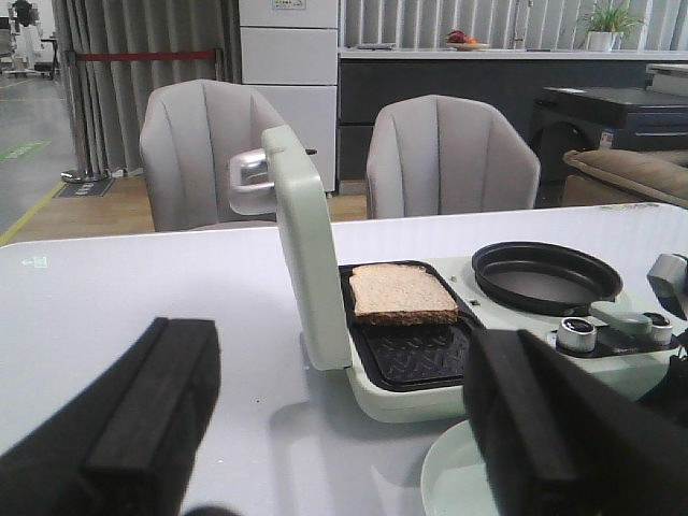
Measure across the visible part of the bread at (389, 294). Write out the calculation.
Actual span ≈ 10.3 cm
Edges: (353, 294), (449, 294)
Span in pixels = 449 - 353 = 96 px
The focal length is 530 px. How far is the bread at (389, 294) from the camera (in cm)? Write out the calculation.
Depth = focal length * actual span / span in pixels = 530 * 10.3 / 96 = 56.9 cm
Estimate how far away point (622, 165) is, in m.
1.71
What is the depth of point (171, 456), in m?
0.08
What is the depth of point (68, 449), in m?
0.07
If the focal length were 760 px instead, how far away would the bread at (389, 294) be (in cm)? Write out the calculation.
Depth = focal length * actual span / span in pixels = 760 * 10.3 / 96 = 81.5 cm
